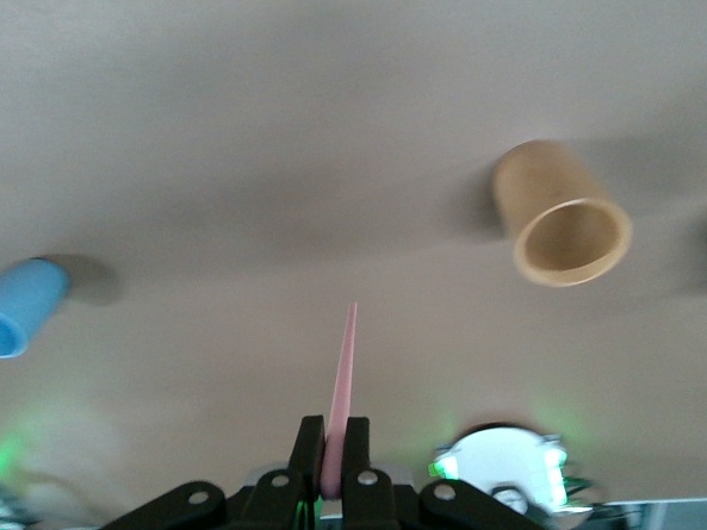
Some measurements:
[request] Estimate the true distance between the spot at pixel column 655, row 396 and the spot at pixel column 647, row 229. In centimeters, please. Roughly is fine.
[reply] about 28 cm
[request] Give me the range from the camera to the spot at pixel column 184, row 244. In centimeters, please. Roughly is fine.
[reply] about 54 cm
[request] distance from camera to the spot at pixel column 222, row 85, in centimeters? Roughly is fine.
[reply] about 43 cm
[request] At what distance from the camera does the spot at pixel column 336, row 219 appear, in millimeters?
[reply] about 503 mm
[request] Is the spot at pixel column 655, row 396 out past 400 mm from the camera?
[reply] yes
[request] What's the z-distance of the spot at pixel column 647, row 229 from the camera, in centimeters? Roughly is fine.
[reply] about 48 cm
